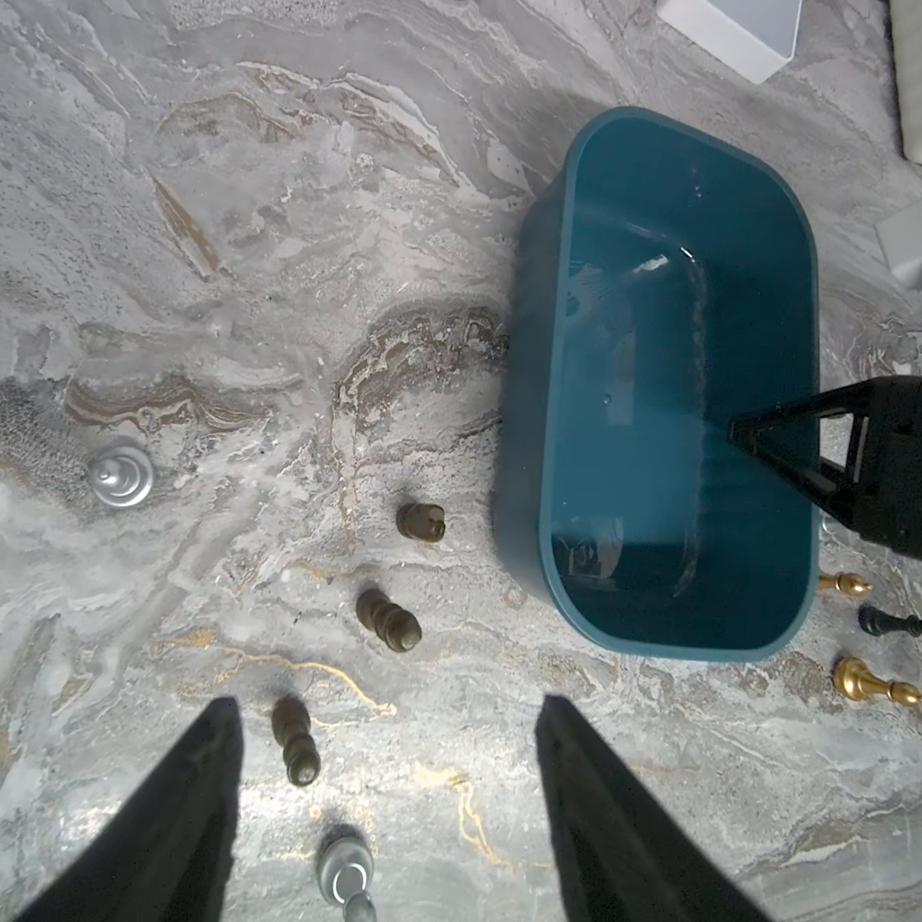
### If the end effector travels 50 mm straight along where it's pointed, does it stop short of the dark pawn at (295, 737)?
Yes.

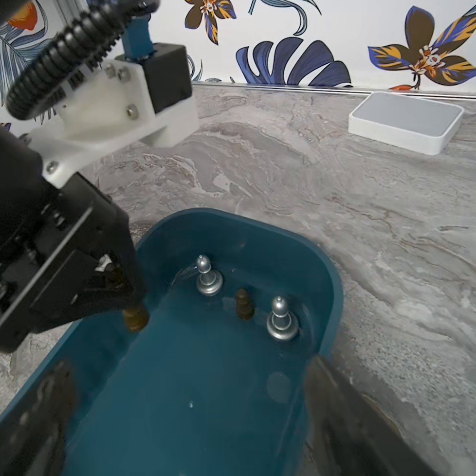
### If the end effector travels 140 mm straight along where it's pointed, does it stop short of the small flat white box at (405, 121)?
Yes.

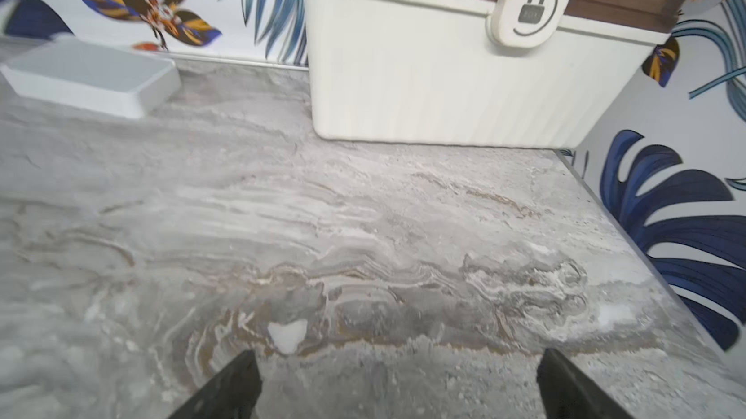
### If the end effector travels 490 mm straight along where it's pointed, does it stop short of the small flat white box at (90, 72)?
No.

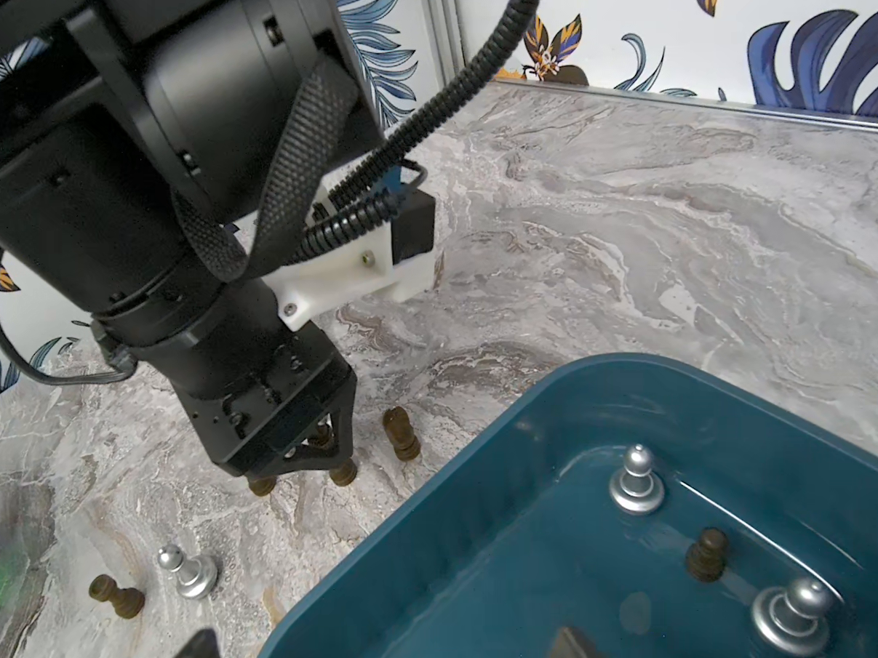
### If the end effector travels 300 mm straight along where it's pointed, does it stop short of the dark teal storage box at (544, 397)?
No.

